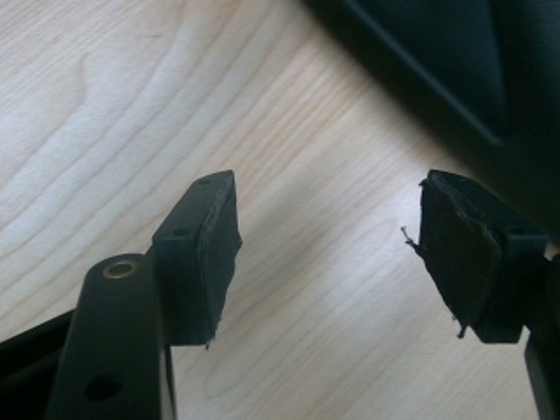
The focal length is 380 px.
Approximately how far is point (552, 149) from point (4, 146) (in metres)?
0.208

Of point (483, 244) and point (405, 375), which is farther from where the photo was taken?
point (405, 375)

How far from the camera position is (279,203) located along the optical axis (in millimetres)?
157

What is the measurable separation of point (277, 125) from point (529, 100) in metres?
0.096

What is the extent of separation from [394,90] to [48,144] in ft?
0.466

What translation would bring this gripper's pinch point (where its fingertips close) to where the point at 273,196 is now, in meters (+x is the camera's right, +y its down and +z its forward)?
(-0.014, -0.001, 0.050)

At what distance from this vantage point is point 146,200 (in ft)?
0.505

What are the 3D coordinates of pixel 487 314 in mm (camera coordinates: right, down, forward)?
(43, 22, 77)

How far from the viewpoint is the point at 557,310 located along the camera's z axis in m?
0.063

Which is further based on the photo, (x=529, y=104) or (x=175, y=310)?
(x=529, y=104)

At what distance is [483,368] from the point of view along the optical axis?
0.162 meters

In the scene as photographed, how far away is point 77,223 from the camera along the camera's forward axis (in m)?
0.152

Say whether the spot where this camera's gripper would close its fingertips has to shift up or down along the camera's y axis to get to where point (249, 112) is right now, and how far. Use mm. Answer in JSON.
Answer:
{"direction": "up", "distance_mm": 35}

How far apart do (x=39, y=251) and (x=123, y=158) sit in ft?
0.155

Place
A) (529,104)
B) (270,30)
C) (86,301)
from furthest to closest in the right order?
1. (270,30)
2. (529,104)
3. (86,301)

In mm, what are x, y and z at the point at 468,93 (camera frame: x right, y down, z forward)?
(72, -44, 140)

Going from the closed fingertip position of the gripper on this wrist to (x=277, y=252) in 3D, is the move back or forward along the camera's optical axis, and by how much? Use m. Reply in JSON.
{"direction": "forward", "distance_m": 0.050}

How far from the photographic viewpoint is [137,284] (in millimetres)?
71

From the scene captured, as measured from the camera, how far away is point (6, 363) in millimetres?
67

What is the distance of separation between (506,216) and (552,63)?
0.285 feet

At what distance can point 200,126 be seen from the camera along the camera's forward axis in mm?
156

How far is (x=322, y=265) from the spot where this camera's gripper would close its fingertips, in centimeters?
5.8

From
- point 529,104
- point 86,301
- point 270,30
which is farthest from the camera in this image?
point 270,30

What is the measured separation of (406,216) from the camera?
6.34 inches

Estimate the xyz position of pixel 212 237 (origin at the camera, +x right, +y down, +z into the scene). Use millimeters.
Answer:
(-14, 6, 83)

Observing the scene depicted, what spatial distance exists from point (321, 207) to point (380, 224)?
27mm
